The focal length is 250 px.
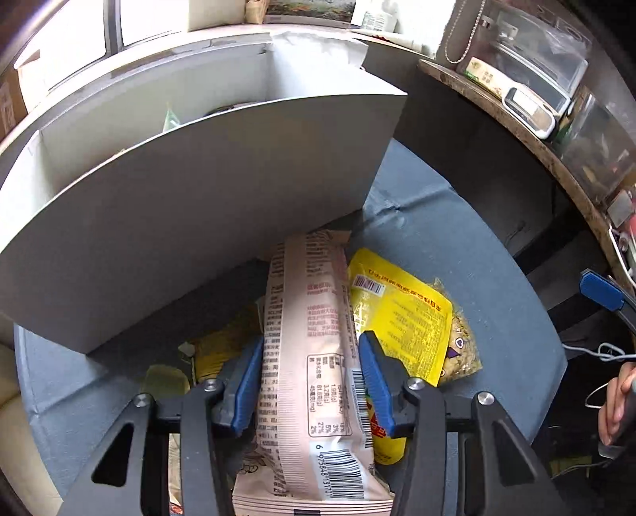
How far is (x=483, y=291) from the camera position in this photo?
0.20 m

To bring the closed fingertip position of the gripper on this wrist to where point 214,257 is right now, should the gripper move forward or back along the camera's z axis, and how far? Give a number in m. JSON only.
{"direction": "forward", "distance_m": 0.020}

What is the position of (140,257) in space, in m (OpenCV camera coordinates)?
(-0.092, -0.009, 0.105)

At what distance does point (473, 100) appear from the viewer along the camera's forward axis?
33.4cm

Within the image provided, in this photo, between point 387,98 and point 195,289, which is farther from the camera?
point 195,289

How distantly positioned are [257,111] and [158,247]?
83 millimetres

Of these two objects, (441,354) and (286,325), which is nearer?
(286,325)

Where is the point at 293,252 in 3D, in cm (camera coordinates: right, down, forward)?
(-1.2, -1.4, 14.6)

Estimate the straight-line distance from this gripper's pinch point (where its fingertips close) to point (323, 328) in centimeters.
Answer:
2.2

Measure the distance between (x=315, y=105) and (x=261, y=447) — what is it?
15.5 cm

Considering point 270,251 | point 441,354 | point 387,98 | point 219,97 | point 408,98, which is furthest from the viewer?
point 408,98

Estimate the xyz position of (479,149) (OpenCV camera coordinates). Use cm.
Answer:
(73.3, -55.7, 78.9)

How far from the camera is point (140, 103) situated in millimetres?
161

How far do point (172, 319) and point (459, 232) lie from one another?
288 millimetres

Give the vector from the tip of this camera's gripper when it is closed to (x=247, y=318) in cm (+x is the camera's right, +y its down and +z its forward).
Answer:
(-3.9, -0.9, 0.8)

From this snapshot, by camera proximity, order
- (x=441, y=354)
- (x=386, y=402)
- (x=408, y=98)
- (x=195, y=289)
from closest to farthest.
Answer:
(x=386, y=402) < (x=441, y=354) < (x=195, y=289) < (x=408, y=98)

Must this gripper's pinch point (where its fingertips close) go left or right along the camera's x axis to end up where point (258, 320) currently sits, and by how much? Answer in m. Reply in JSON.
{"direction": "left", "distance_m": 0.032}

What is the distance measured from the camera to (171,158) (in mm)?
78

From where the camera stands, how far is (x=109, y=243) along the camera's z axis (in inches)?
3.32

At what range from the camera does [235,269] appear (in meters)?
0.18

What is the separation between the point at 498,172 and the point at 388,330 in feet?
3.58

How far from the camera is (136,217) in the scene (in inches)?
3.41

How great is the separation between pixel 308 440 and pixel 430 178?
12.32 inches

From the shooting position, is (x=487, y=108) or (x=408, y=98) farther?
(x=408, y=98)

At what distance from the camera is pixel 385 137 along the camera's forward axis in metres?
0.15

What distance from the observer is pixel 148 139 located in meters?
0.07

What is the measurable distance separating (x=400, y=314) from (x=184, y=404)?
0.13m
